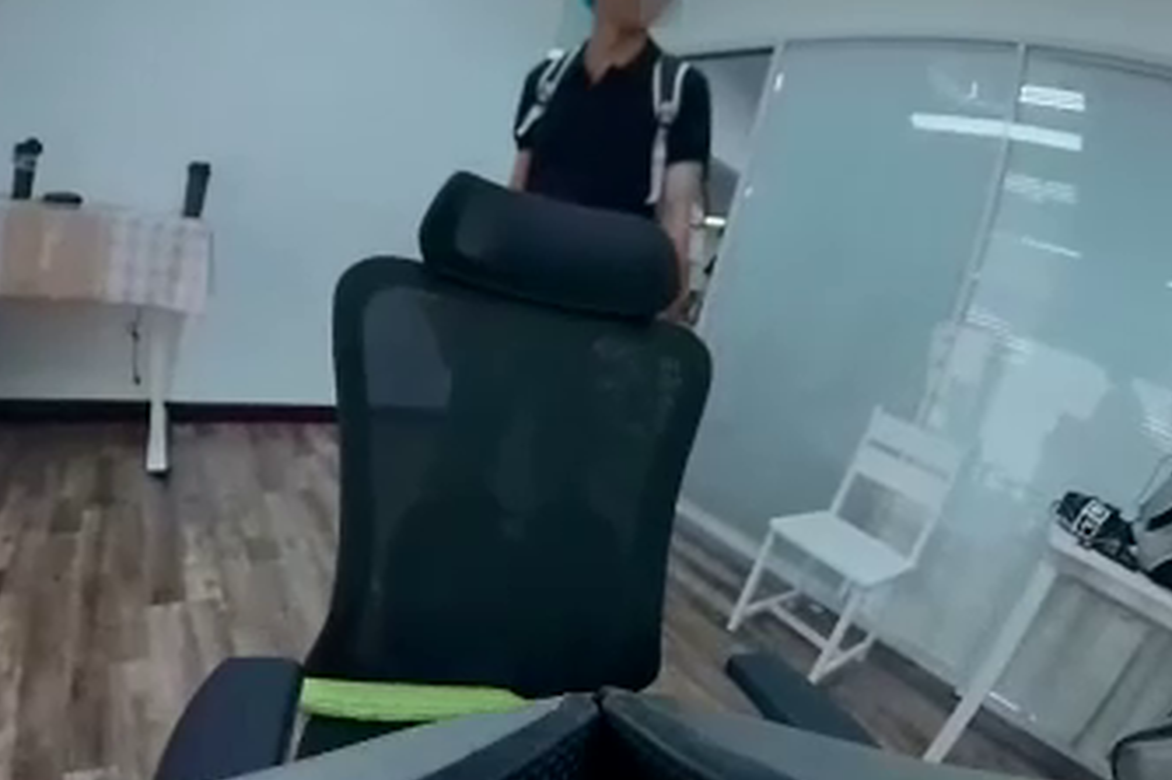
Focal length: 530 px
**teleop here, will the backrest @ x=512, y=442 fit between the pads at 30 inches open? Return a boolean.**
true

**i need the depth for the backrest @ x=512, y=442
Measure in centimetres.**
65.5

